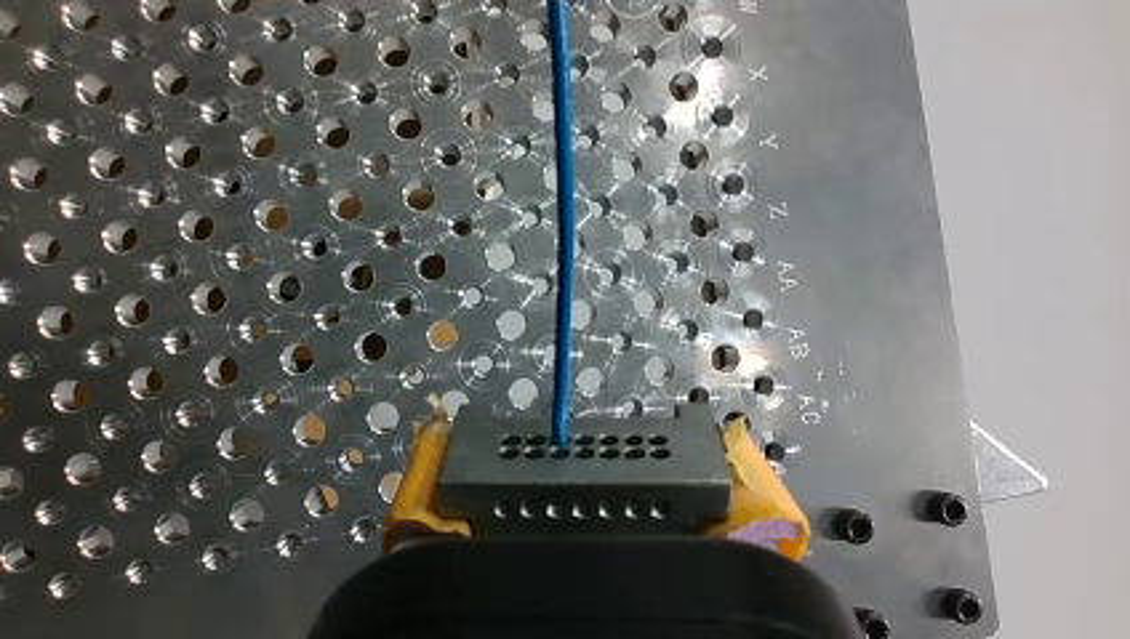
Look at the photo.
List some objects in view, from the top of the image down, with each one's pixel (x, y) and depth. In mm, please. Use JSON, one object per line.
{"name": "white triangular bracket", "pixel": [1003, 475], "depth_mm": 263}
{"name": "black bolt", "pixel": [947, 509], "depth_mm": 243}
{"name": "black bolt", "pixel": [851, 525], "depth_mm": 237}
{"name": "black bolt", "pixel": [963, 605], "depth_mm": 243}

